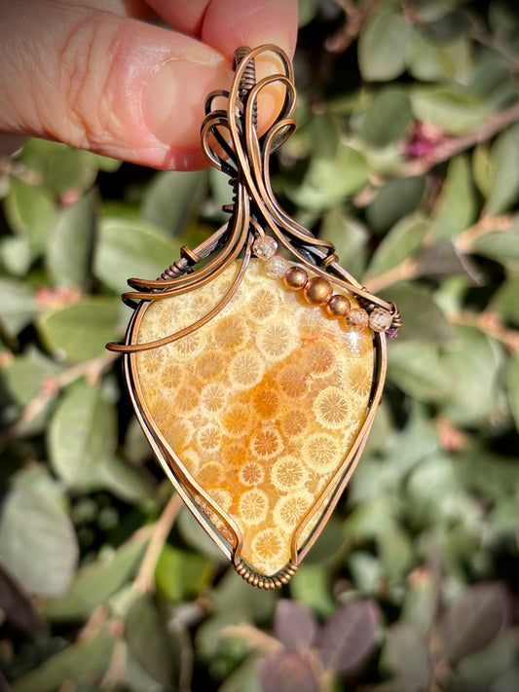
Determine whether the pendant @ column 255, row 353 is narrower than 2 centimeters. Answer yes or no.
no
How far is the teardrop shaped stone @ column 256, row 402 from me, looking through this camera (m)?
roughly 0.14 meters
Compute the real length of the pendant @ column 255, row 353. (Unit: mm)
roughly 76 millimeters
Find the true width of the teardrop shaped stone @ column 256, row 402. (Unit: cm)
roughly 3 centimeters
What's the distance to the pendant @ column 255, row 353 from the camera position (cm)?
roughly 14 centimeters
